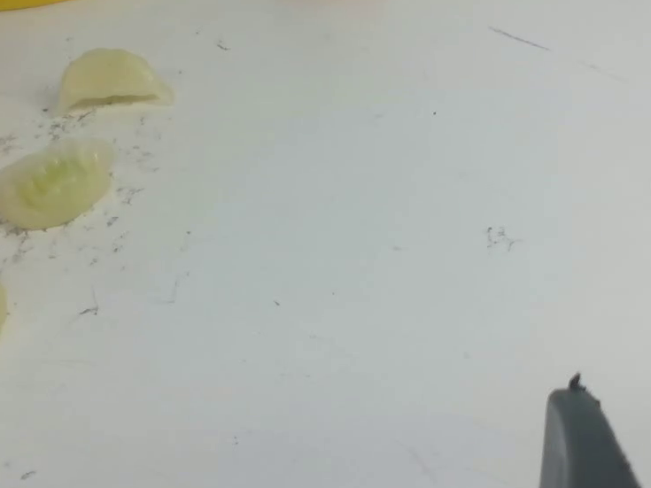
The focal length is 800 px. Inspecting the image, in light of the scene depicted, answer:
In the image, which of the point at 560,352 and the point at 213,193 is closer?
the point at 560,352

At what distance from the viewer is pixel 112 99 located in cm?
43.1

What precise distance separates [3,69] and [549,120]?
0.31 meters

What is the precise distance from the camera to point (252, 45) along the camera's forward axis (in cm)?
45.4

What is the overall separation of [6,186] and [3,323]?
0.07 m

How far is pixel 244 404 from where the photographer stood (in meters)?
0.28

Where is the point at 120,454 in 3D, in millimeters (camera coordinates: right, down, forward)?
(-67, 69, 266)

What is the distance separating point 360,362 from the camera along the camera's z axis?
0.923 ft

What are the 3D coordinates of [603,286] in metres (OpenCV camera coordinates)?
(0.102, 0.016, 0.292)

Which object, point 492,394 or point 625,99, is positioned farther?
point 625,99

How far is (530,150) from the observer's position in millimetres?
355

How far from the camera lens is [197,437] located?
26.7 centimetres

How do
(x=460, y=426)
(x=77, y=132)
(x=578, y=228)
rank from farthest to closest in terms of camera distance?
(x=77, y=132) → (x=578, y=228) → (x=460, y=426)

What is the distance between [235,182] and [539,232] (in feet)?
0.45

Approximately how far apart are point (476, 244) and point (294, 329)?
81 mm

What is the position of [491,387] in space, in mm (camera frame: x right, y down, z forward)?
(55, 48, 266)

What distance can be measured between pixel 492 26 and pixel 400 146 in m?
0.12

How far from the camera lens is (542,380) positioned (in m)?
0.27

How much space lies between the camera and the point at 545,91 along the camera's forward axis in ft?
1.27

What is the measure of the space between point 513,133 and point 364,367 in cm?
14.7

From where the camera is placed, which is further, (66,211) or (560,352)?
(66,211)

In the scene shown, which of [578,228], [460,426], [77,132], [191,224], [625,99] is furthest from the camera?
[77,132]

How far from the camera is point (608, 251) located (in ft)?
1.00
